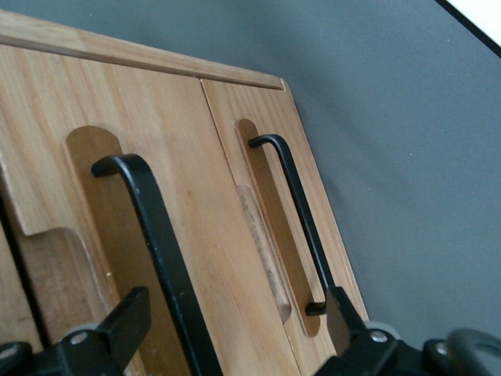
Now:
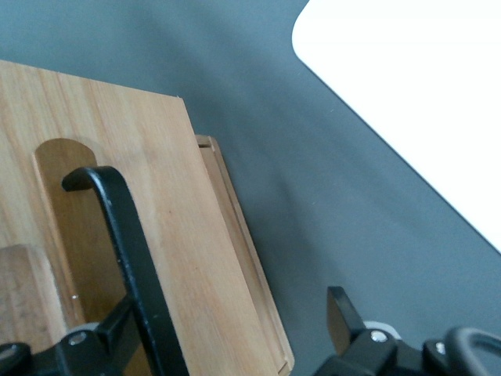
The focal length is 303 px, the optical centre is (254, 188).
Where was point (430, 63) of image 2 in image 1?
out of view
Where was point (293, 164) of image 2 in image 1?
[389, 108]
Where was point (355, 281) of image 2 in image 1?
[459, 242]
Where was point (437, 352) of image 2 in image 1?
on the gripper
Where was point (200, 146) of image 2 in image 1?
[274, 88]
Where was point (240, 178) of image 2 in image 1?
[317, 126]
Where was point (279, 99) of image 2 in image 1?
[376, 29]
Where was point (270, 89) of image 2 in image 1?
[365, 17]
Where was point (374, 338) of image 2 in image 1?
on the gripper
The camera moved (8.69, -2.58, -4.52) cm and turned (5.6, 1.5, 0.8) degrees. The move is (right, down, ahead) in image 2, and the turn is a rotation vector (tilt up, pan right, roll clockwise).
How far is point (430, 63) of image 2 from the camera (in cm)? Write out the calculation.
Match in image 1: out of view, so can't triangulate
Estimated depth ≈ 28.3 cm
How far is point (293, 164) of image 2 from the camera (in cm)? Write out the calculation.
Match in image 1: (389, 108)
Lens distortion: small
Without the rotation = (389, 108) rotated by (-5.6, -1.5, -0.8) degrees = (376, 138)
Shift in x = 376 − 293 = 83 px
Pixels from centre = 376 − 254 = 122 px
Depth = (focal length × move right − pixels from centre × move ahead) ÷ shift = (303 × 8.69 − 122 × (-4.52)) ÷ 83 = (2633.07 − (-551.44)) ÷ 83 = 3184.51 ÷ 83 = 38.4 cm
